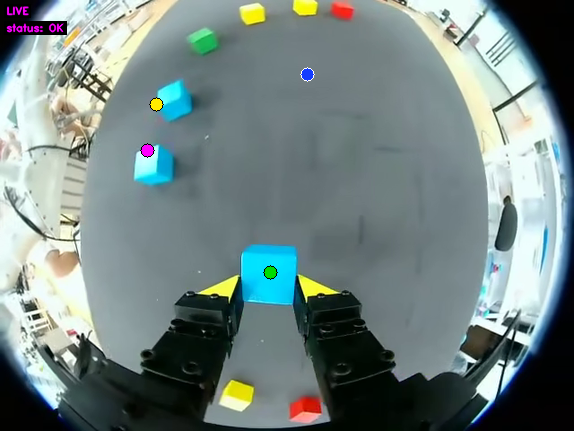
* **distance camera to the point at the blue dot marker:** 18.1 centimeters
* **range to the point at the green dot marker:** 9.2 centimeters
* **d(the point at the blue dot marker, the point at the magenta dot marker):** 19.4 centimeters
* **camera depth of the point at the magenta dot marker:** 14.6 centimeters
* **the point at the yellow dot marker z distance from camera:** 18.2 centimeters
